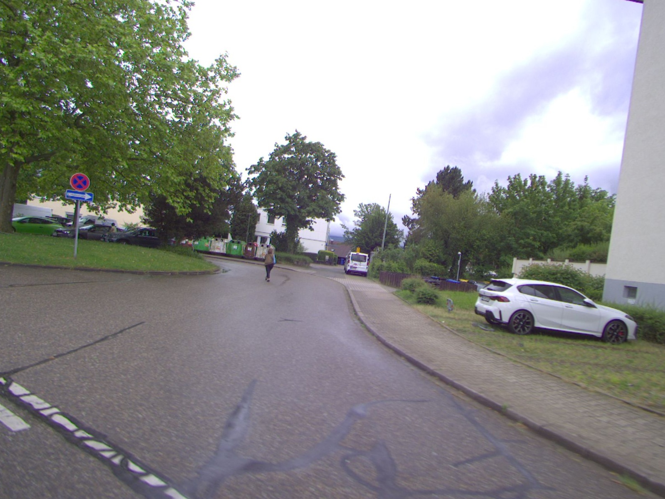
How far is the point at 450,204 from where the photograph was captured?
39022 millimetres

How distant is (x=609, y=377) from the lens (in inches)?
265

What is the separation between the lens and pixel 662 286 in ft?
41.4

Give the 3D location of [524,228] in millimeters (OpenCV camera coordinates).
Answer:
(19264, -2050, 40014)

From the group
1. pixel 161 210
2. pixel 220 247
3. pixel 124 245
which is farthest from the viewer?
pixel 220 247

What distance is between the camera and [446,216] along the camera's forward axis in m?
41.9

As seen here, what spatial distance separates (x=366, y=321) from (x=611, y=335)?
22.1 feet

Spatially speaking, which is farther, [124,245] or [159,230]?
[159,230]

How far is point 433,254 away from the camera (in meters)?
37.8

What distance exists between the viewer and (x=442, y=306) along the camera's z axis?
49.7 ft

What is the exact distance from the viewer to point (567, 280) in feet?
50.5

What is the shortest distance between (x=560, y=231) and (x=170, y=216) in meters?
33.9

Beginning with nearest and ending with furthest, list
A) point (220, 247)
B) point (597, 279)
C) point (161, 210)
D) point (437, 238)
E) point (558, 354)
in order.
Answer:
point (558, 354)
point (597, 279)
point (161, 210)
point (220, 247)
point (437, 238)

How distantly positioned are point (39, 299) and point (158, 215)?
1663 cm

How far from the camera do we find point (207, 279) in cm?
1728

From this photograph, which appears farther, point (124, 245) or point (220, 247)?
point (220, 247)

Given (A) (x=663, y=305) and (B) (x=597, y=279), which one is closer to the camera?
(A) (x=663, y=305)

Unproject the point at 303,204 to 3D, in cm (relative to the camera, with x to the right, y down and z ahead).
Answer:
(-278, -421, 4060)

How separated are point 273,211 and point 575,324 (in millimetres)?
32658

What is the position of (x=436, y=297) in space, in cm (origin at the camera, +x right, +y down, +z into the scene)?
(392, 174, 1522)

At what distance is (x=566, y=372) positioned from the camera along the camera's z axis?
22.0 feet

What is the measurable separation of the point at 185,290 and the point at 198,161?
13.8 m

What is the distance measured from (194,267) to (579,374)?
17023mm
